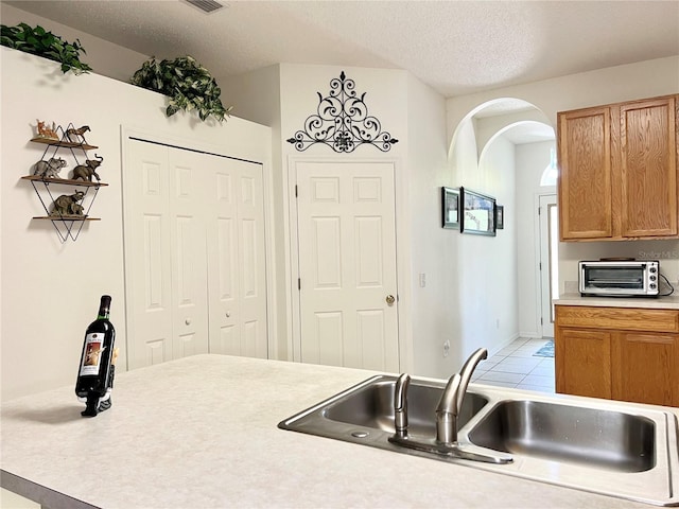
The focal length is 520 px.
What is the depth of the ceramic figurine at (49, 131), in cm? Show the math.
Endpoints: (36, 129), (56, 129)
Real size: about 9.5 cm
Apparent size = 56 - 36 = 20 px
Depth = focal length * real size / apparent size = 520 * 9.5 / 20 = 247.0 cm
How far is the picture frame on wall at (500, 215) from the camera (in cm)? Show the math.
Endpoints: (499, 204), (499, 230)
Real size: about 31.8 cm
Apparent size = 230 - 204 = 26 px
Depth = focal length * real size / apparent size = 520 * 31.8 / 26 = 636.0 cm
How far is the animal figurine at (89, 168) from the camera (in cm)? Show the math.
Endpoints: (71, 178), (100, 177)
Real size: about 14.3 cm
Apparent size = sqrt((100 - 71)^2 + (178 - 177)^2) = 29 px
Depth = focal length * real size / apparent size = 520 * 14.3 / 29 = 256.4 cm
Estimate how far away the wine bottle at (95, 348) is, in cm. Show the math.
Endpoints: (103, 295), (91, 417)
Real size: about 35.0 cm
Apparent size = sqrt((103 - 91)^2 + (417 - 295)^2) = 123 px
Depth = focal length * real size / apparent size = 520 * 35.0 / 123 = 148.0 cm
